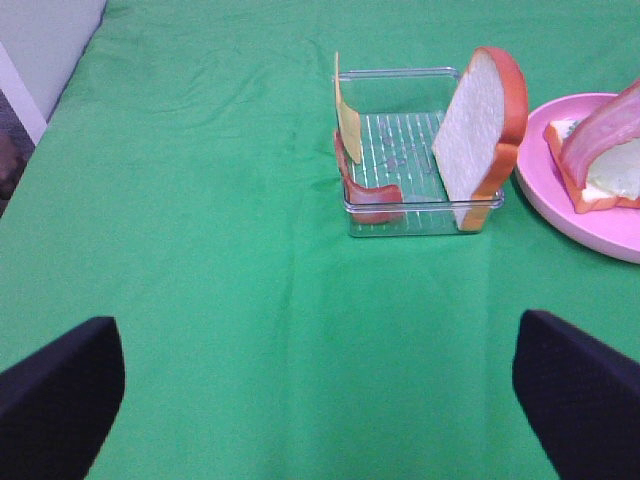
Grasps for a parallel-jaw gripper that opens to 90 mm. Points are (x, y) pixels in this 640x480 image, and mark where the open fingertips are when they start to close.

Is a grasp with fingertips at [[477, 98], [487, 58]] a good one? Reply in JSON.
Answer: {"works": false, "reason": "finger_hits_object"}

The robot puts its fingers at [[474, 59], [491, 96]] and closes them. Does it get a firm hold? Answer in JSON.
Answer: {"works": false, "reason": "finger_hits_object"}

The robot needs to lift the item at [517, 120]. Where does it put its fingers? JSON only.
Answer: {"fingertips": [[451, 88], [528, 85]]}

